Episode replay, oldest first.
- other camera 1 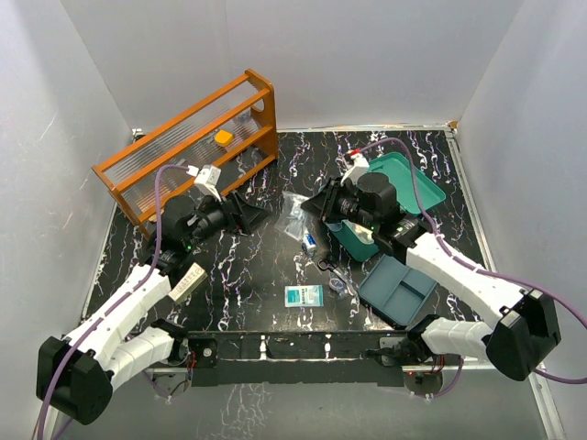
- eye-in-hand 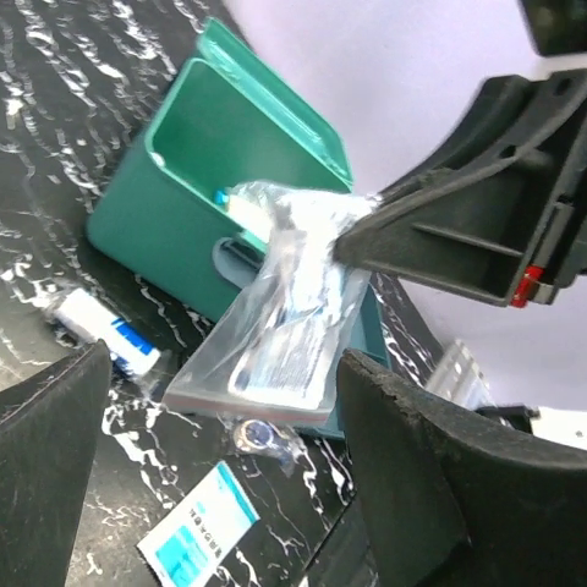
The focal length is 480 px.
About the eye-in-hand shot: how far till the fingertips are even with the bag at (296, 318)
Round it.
~5 centimetres
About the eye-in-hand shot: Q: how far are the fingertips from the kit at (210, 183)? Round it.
~40 centimetres
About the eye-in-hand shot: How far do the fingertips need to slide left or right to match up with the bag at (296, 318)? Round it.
right by 3 centimetres
